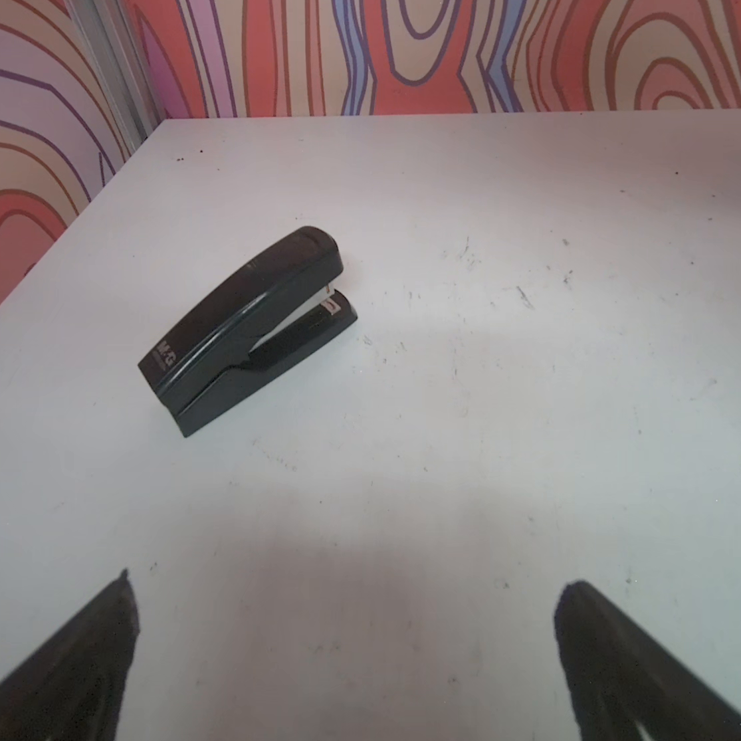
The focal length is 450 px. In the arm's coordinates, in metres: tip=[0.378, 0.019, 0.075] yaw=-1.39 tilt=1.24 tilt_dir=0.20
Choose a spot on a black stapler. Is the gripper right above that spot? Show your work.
Black stapler: at (248, 327)
Spot straight below the gripper: (357, 674)
Error right in the image ≈ -0.043 m
Error up in the image ≈ 0.111 m
Image right, in the arm's axes = (cos(yaw), sin(yaw)) = (cos(-1.39), sin(-1.39)) = (0.180, -0.984)
Image up, in the arm's axes = (-sin(yaw), cos(yaw)) = (0.984, 0.180)
Move = error right · image right + error up · image up = -0.043 · (0.180, -0.984) + 0.111 · (0.984, 0.180) = (0.101, 0.062) m
Goal = tip + move = (0.378, 0.019) + (0.101, 0.062) = (0.479, 0.081) m
Distance to move = √(0.101² + 0.062²) = 0.119 m
Lined up (within 0.02 m)? 0.119 ≥ 0.02, so no
